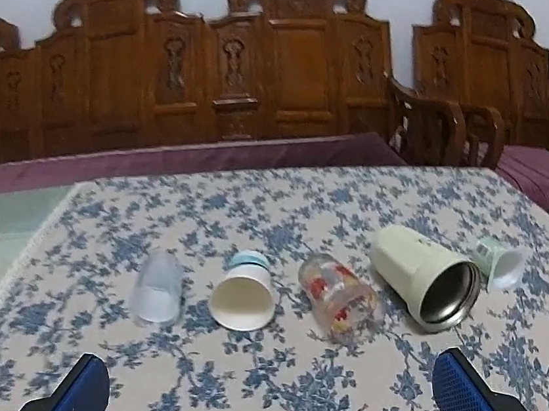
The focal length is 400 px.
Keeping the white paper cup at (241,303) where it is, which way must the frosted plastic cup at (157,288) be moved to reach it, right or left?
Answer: right
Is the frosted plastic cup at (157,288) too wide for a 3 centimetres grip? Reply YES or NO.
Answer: YES.
